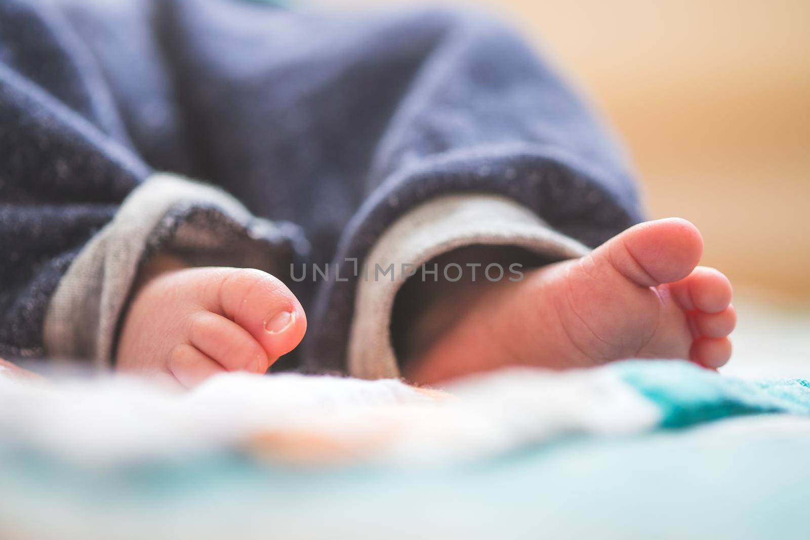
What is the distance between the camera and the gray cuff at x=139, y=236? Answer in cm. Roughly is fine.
It's about 18 cm away.
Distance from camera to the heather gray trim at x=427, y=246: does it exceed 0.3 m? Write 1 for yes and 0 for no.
0
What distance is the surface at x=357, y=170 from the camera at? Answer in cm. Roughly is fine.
Around 25 cm.
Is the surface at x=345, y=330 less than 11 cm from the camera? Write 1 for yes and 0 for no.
0
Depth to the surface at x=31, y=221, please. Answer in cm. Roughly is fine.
Maybe 19 cm.
